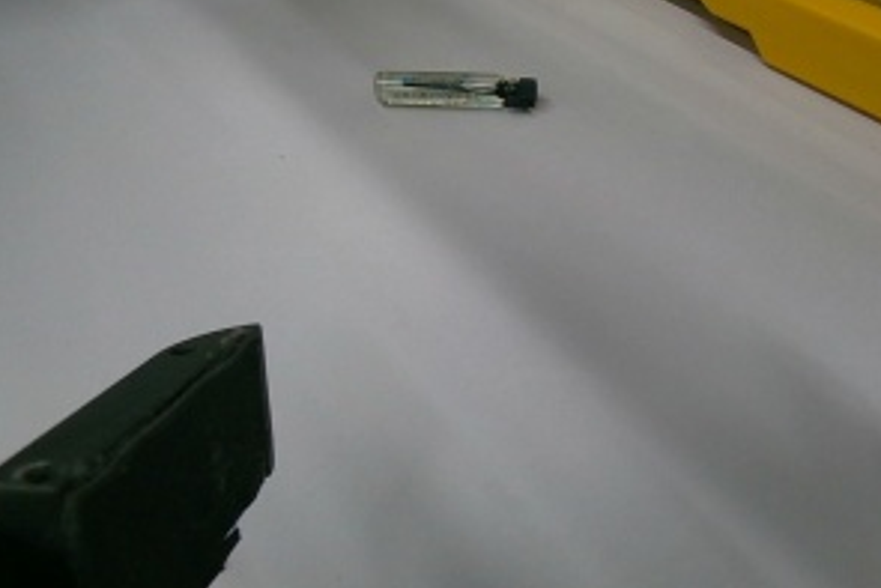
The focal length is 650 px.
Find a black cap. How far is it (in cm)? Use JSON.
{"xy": [518, 91], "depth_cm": 20.2}
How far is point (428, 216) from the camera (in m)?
0.182
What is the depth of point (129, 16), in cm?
26.2
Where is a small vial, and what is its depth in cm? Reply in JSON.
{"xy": [461, 91], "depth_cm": 20.6}
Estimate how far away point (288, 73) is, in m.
0.229
